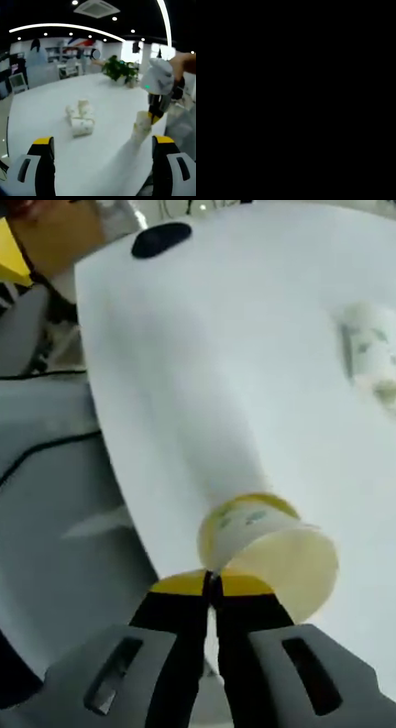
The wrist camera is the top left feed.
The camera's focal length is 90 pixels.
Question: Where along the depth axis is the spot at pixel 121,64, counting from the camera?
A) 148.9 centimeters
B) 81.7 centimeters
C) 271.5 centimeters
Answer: B) 81.7 centimeters

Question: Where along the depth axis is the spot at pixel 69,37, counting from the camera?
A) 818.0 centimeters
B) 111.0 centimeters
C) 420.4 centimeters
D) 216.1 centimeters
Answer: C) 420.4 centimeters

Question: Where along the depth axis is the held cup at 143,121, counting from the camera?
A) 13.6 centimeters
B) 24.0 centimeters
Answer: B) 24.0 centimeters

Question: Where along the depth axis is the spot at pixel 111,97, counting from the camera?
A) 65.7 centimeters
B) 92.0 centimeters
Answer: A) 65.7 centimeters

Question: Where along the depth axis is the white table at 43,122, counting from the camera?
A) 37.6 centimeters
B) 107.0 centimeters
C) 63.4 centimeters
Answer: A) 37.6 centimeters

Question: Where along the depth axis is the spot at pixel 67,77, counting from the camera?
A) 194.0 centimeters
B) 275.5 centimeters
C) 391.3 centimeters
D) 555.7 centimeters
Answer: B) 275.5 centimeters

